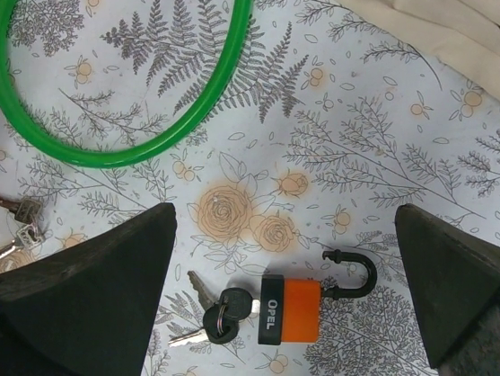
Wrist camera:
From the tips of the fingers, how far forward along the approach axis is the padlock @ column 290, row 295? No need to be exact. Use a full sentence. To be level with the padlock @ column 290, row 295, the gripper must still advance 21 millimetres.
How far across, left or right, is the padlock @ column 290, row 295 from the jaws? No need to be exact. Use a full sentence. To be in line with the padlock @ column 290, row 295, the fingertips should slide 3 millimetres to the right.
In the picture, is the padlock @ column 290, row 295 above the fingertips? No.
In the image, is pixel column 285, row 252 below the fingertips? Yes.
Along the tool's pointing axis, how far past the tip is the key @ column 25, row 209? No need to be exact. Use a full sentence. The along-axis distance from the fingertips to the key @ column 25, row 209 works out to 80 millimetres.
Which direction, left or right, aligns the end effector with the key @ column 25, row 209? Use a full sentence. For alignment with the key @ column 25, row 209, the direction of travel is left.
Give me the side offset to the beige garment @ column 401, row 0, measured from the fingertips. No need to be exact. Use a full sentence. For the fingers to line up with the beige garment @ column 401, row 0, the hand should shift 80 millimetres to the right.
